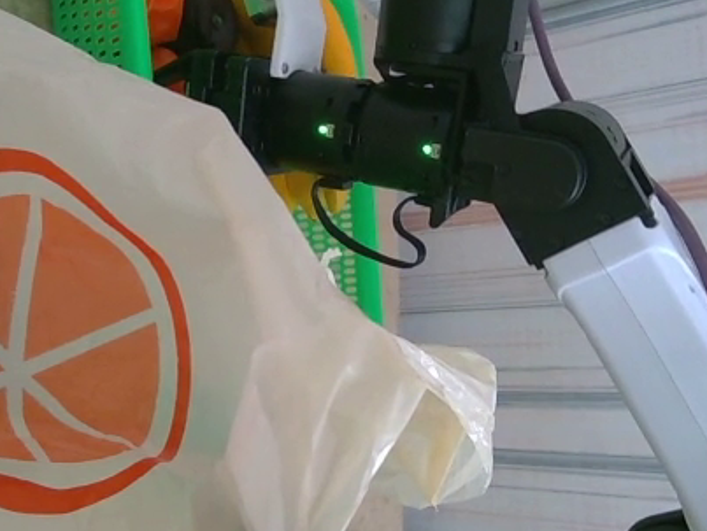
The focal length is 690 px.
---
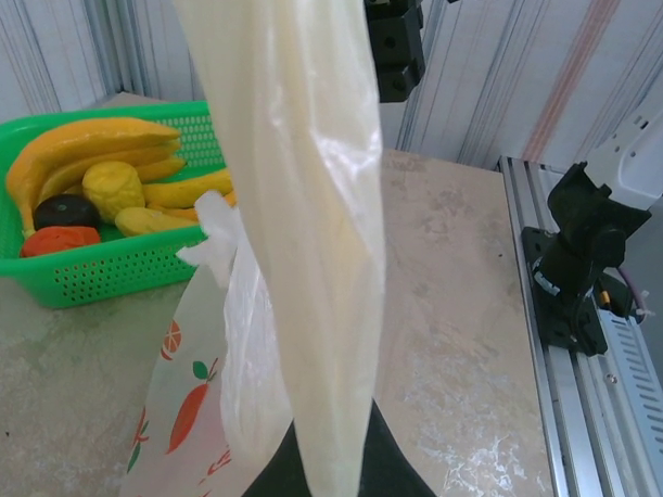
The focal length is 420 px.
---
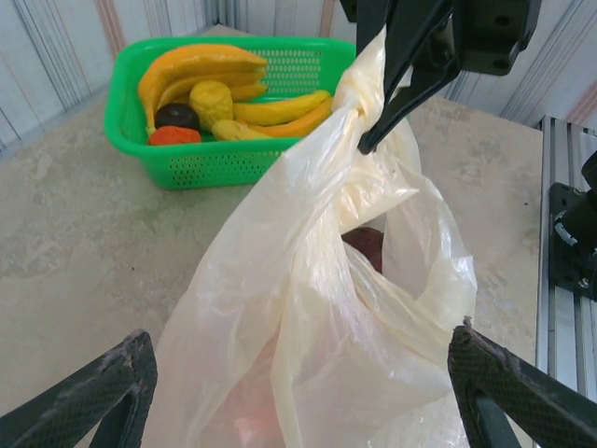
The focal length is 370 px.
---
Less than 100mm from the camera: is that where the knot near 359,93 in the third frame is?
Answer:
Nope
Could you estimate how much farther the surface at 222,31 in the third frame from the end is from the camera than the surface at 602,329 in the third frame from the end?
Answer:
Relative to the camera, the surface at 222,31 in the third frame from the end is deeper than the surface at 602,329 in the third frame from the end by 120mm.
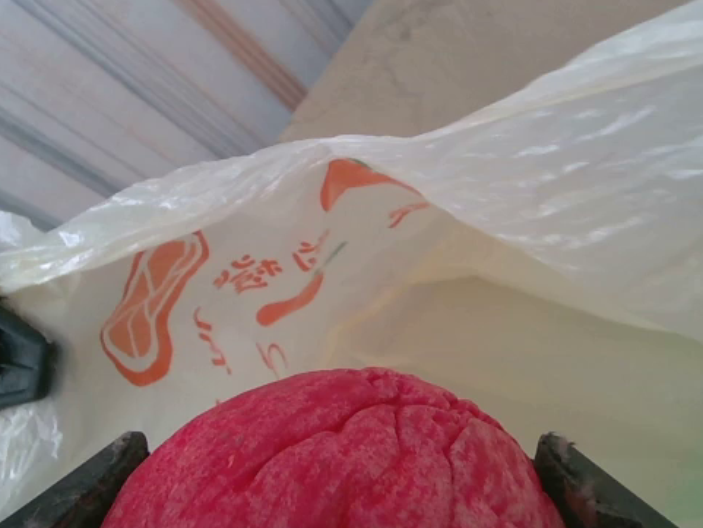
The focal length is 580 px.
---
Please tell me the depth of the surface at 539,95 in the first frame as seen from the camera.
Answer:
The surface at 539,95 in the first frame lies at roughly 865mm from the camera.
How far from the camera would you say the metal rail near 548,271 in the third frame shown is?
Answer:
The metal rail near 548,271 in the third frame shown sits 465mm from the camera.
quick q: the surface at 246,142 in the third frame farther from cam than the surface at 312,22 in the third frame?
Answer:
Nope
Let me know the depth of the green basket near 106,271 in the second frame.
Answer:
The green basket near 106,271 in the second frame appears at a camera distance of 391mm.
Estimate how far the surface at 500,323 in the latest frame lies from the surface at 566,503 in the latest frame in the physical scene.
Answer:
The actual distance between the surface at 566,503 in the latest frame and the surface at 500,323 in the latest frame is close to 328mm.
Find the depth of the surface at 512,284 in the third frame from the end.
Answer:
The surface at 512,284 in the third frame from the end has a depth from the camera of 524mm.
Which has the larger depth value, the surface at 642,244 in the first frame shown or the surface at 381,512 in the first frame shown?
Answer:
Of the surface at 642,244 in the first frame shown and the surface at 381,512 in the first frame shown, the camera is farther from the surface at 381,512 in the first frame shown.
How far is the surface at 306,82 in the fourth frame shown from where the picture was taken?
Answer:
The surface at 306,82 in the fourth frame shown is at a depth of 748mm.
